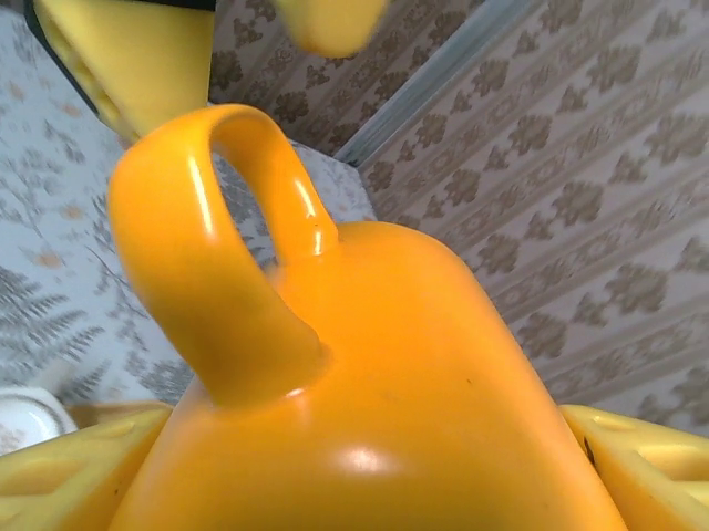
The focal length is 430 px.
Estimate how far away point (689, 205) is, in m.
0.518
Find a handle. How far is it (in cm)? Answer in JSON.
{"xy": [191, 268], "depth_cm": 4.8}
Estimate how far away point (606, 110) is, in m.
0.600
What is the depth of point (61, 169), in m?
0.410
